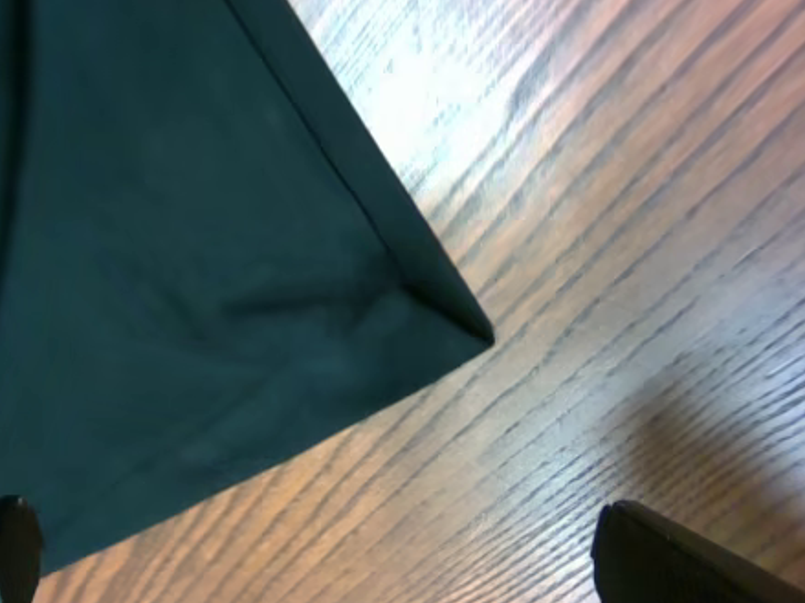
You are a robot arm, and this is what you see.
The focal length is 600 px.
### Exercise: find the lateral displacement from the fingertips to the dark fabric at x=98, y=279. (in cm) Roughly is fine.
left: 9

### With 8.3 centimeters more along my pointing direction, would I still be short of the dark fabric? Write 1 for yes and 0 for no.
1

